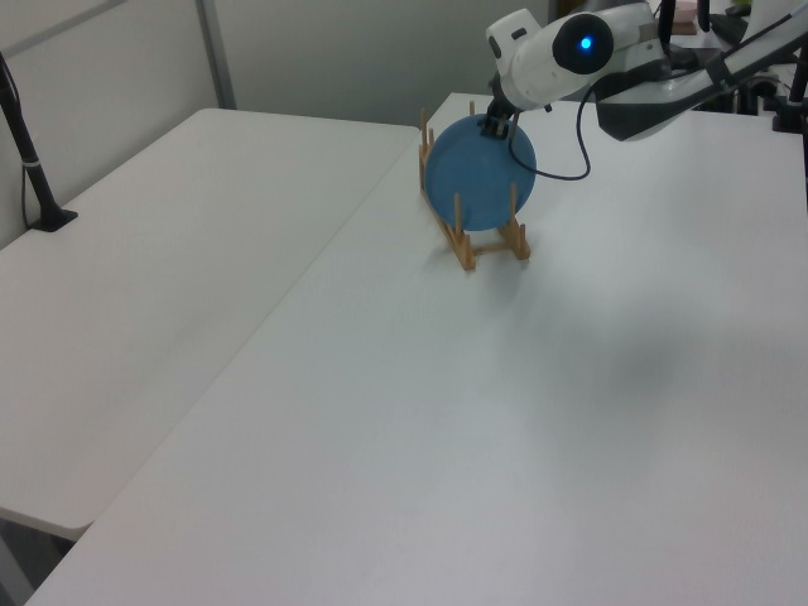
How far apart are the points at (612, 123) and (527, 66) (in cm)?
13.3
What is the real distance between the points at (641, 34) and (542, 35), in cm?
12.7
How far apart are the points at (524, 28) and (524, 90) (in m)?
0.094
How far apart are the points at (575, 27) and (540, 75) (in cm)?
7.2
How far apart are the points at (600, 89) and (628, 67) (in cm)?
4.6
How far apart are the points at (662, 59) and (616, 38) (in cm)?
8.7
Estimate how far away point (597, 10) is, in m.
0.956
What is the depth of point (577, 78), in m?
0.926
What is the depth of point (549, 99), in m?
1.023
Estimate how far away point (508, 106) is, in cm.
111.4
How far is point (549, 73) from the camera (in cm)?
94.1
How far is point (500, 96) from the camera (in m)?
1.107
